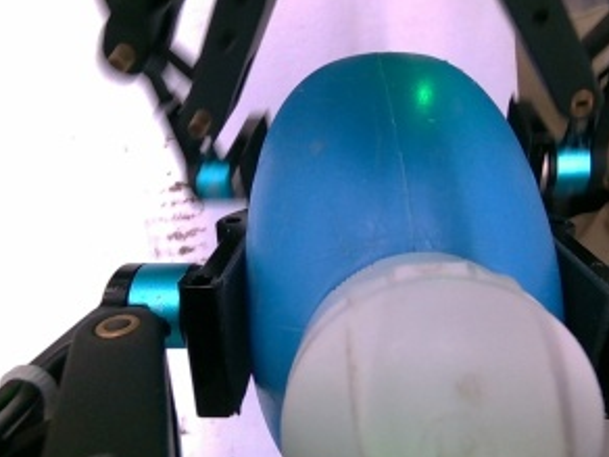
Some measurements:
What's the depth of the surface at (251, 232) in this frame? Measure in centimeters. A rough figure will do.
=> approximately 9 centimeters
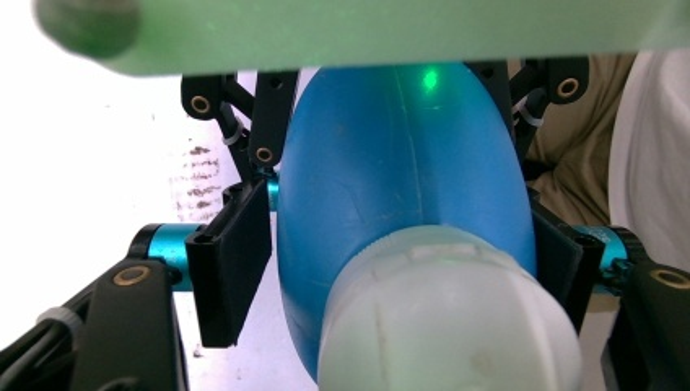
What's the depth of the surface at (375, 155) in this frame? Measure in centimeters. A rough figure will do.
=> approximately 7 centimeters
